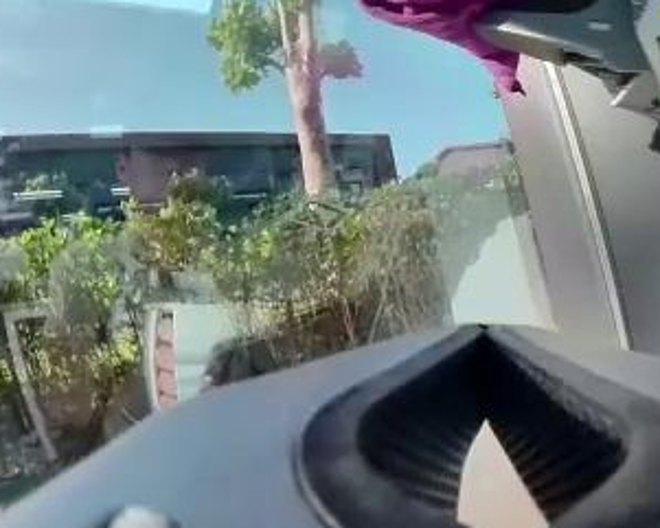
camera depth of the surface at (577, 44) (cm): 11.8
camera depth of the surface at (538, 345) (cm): 8.5
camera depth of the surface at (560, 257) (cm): 42.5
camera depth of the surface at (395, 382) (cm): 8.4
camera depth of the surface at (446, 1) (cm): 14.6
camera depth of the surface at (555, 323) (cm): 46.0
